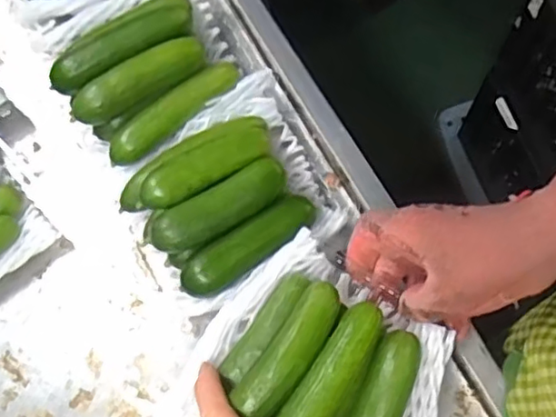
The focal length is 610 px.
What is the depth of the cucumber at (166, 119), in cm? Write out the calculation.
Edges: (110, 160), (232, 63)
Real span ~ 12.1 cm
Apparent span = sqrt((232 - 110)**2 + (160 - 63)**2) = 156 px
Depth = focal length * real span / apparent span = 610 * 12.1 / 156 = 47.3 cm
